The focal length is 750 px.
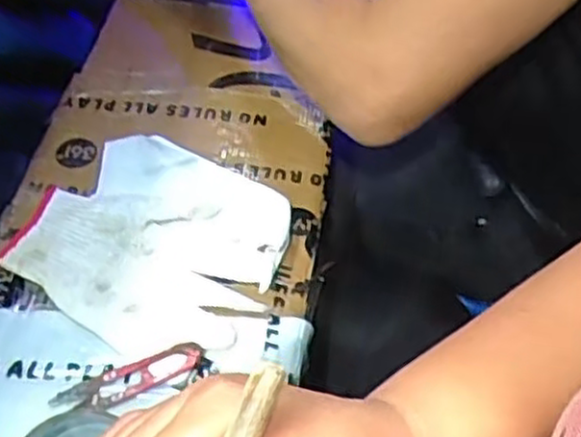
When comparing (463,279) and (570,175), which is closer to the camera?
(570,175)

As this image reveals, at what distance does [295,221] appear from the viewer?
0.61 metres

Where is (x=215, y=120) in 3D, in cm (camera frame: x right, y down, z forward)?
(-6.7, -8.8, 67.7)

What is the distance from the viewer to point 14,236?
0.59 metres

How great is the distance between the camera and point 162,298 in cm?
55.1

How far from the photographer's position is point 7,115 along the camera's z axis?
0.74 m

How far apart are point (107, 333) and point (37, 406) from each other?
6.6 centimetres

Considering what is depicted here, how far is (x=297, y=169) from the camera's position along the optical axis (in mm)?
650

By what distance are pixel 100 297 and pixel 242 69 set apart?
28.5 centimetres

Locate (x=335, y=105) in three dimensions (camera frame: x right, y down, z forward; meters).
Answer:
(0.034, -0.086, 0.564)

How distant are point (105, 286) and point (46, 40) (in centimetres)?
39.6

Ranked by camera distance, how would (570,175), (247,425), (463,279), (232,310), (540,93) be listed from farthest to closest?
(463,279), (570,175), (540,93), (232,310), (247,425)

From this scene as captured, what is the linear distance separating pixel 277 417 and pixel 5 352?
1.131 ft

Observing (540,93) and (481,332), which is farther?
(540,93)

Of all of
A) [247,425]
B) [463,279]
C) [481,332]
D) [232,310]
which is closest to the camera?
[247,425]

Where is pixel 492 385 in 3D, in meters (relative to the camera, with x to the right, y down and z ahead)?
(0.077, 0.063, 0.282)

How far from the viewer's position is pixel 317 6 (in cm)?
57.4

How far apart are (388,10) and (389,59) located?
0.03 meters

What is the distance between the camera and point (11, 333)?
1.752 feet

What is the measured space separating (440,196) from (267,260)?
0.26 metres

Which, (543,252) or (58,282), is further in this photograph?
(543,252)

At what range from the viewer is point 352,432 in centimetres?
25.3

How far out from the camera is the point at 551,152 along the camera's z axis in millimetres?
689
